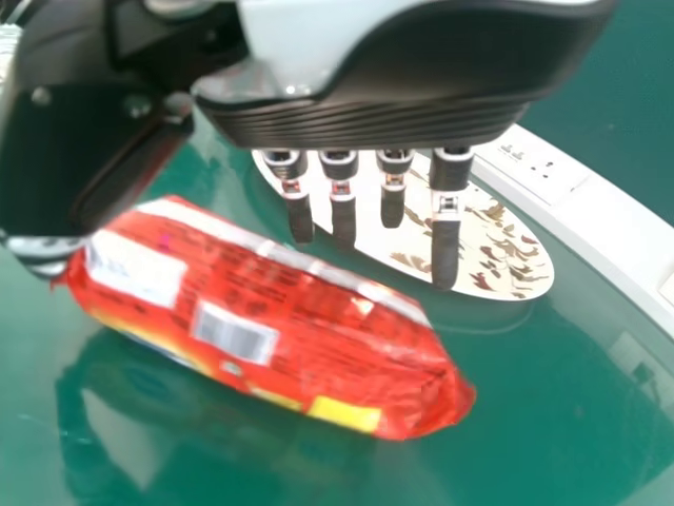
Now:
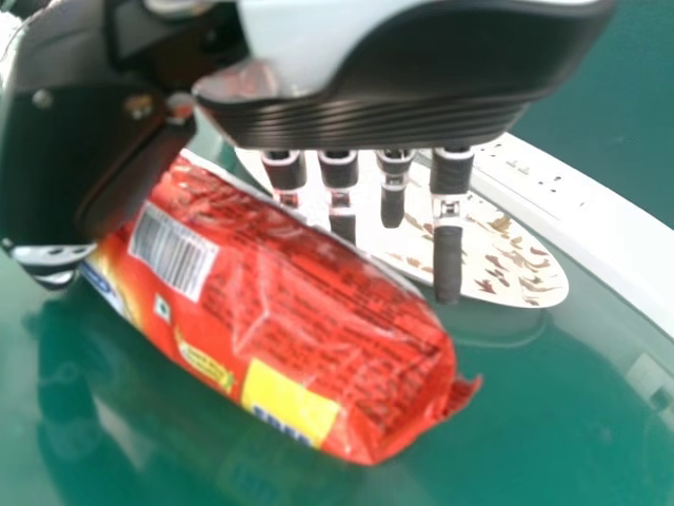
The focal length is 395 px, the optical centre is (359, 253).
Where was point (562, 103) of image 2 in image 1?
[553, 89]
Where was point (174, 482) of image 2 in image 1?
[254, 464]
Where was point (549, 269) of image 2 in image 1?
[537, 257]
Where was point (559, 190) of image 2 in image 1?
[551, 175]
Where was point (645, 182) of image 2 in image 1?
[632, 167]
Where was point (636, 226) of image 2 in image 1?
[623, 209]
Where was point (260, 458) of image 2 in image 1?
[313, 439]
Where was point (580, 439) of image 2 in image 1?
[561, 412]
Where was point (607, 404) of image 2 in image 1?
[586, 381]
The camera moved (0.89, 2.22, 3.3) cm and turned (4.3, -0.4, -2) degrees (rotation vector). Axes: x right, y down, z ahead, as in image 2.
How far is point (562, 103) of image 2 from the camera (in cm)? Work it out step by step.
Same point in image 1: (553, 89)
Lens distortion: too large to triangulate
Estimated depth ≈ 52.7 cm
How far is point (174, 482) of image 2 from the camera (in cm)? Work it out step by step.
Same point in image 1: (254, 464)
Lens distortion: too large to triangulate
Estimated depth ≈ 8.3 cm
